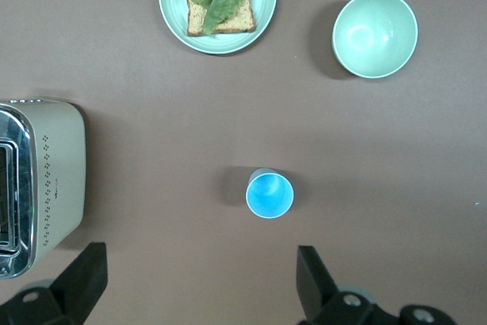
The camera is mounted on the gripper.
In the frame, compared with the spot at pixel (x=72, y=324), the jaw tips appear higher.
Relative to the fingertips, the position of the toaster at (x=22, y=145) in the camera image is higher.
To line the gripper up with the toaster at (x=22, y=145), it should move 26 cm left and 3 cm up.
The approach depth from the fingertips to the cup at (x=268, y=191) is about 42 cm.
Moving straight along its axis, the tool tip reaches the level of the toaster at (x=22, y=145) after 27 cm.
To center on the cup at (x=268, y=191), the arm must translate right.
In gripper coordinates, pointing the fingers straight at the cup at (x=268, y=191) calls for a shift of 9 cm right and 7 cm down.
